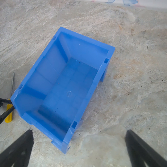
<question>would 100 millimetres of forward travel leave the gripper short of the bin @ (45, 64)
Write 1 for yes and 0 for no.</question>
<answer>1</answer>
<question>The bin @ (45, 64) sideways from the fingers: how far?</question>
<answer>Estimate: 86 millimetres to the left.</answer>
